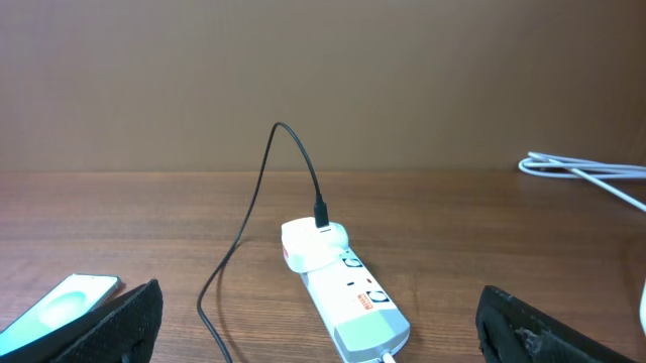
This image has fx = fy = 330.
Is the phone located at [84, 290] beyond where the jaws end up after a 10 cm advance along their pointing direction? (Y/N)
Y
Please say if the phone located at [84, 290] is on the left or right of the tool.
left
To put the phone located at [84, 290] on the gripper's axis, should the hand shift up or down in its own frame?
down
